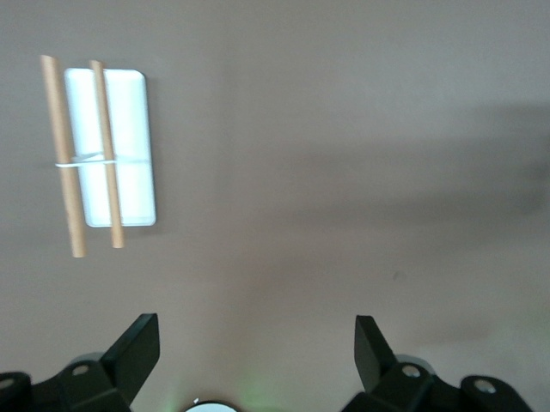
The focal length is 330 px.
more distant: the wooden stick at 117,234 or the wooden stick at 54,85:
The wooden stick at 117,234.
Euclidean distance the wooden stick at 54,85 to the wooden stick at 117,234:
19.6 centimetres.
